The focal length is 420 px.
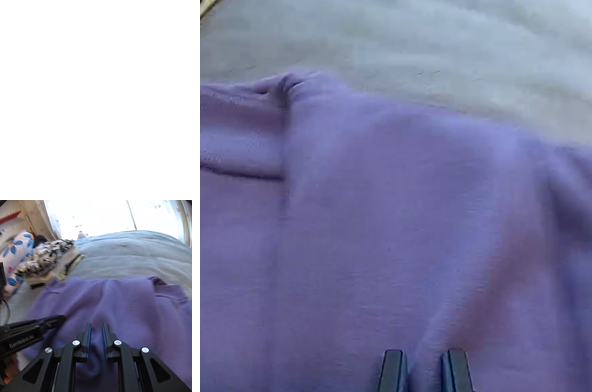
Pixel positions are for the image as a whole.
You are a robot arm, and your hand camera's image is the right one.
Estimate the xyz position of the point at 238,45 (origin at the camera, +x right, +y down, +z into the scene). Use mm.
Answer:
(-110, -109, 267)

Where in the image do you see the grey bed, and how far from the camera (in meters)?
[419, 4], 0.357 meters

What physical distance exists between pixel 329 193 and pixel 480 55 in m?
0.228

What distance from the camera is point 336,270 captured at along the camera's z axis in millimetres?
135

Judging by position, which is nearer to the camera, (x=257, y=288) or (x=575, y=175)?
(x=257, y=288)

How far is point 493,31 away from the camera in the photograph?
0.359 m

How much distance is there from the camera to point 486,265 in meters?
0.142

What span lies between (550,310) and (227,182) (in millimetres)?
136

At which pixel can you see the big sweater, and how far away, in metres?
(297, 274), 0.132 metres

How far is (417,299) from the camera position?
130 millimetres

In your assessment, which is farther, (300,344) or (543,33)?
(543,33)

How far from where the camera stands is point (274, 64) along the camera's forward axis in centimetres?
26.0

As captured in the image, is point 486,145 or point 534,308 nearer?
point 534,308

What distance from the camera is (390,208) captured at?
0.503 feet

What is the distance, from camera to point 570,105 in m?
0.317

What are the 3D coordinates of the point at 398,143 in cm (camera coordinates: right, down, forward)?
(0.1, -2.2, 17.6)

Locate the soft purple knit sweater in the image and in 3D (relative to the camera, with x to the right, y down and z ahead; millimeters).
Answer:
(203, 274), at (-68, 25, 133)

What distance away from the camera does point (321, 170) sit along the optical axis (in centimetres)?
15.9

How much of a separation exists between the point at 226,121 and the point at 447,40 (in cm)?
21.0

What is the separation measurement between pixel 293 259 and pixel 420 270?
43 millimetres
